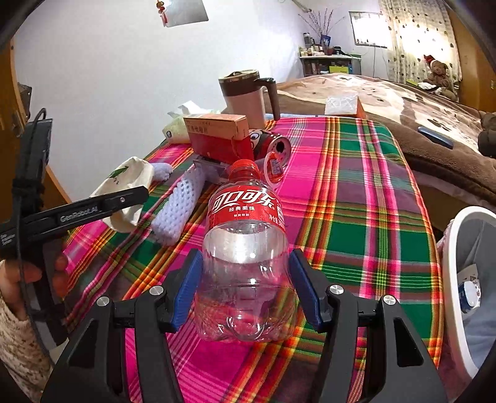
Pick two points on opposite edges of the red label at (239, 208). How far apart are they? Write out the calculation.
Actual size ~ 5.2 cm
Opposite edges: (209, 208), (281, 209)
Size in the image = sqrt((281 - 209)**2 + (209 - 208)**2) = 72 px
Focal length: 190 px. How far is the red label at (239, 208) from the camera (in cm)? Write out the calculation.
Depth = focal length * actual size / size in the image = 190 * 5.2 / 72 = 13.7 cm
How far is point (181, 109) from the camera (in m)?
0.43
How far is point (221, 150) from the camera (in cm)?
22.0
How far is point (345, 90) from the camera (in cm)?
79.4
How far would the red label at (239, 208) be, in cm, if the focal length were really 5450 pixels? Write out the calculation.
Depth = focal length * actual size / size in the image = 5450 * 5.2 / 72 = 393.6 cm
